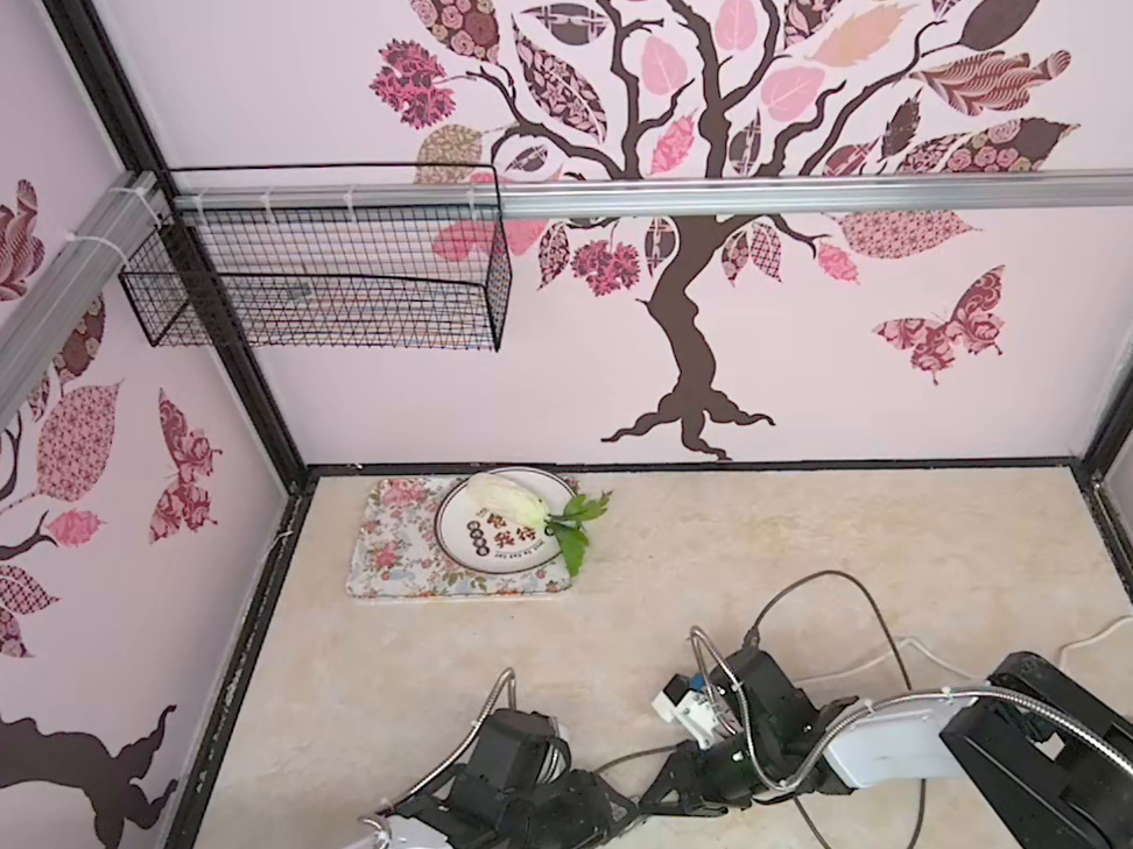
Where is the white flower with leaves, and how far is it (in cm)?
(516, 495), 112.6 cm
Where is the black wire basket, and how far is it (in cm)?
(319, 245), 94.9 cm
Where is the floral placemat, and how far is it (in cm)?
(396, 552), 113.3 cm
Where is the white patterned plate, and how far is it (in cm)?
(495, 521), 116.2 cm
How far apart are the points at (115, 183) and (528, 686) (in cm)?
68.9
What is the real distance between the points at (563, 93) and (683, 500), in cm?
52.8
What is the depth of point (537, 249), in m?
1.017
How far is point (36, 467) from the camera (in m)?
0.765
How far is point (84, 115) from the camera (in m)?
0.832
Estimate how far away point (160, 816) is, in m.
0.946
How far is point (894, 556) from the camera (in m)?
1.142
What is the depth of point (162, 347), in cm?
88.0
